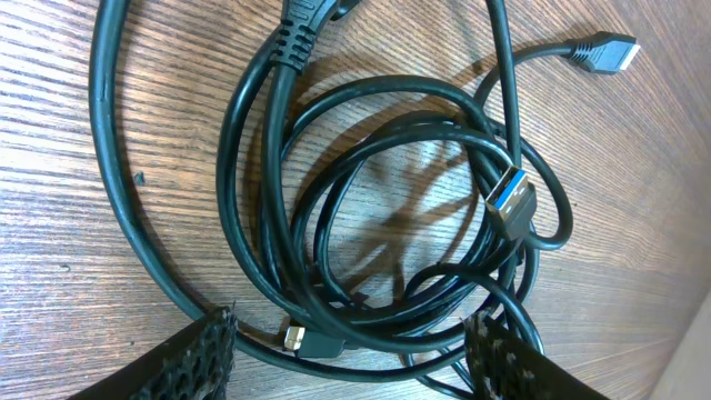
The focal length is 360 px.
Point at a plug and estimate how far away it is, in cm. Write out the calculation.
Position in the image: (606, 50)
Edges: (599, 72), (606, 32)
Apparent size = √((606 - 599)² + (72 - 32)²) = 41 px
Physical size ≈ 2.0 cm
Depth = focal length · physical size / apparent size = 360 · 2.0 / 41 = 17.6 cm
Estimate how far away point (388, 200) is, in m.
0.16
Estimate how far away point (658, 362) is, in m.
0.64
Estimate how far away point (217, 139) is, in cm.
11.1
